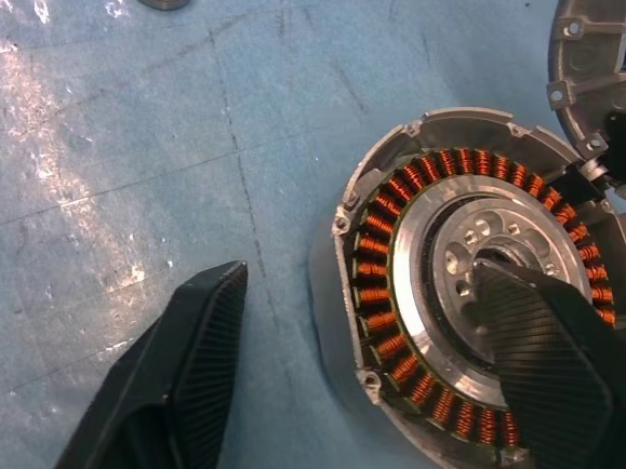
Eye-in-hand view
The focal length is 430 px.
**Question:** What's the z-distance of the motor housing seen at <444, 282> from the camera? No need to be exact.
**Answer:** 104 millimetres

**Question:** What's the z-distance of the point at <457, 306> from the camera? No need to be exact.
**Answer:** 102 millimetres

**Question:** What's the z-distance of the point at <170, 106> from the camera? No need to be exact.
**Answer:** 124 millimetres

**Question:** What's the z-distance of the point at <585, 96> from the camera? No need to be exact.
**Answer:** 126 millimetres

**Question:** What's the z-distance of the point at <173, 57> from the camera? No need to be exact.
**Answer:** 128 millimetres

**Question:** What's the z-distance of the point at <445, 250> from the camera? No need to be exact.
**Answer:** 107 millimetres

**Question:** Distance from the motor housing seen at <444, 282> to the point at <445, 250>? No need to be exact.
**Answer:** 9 millimetres

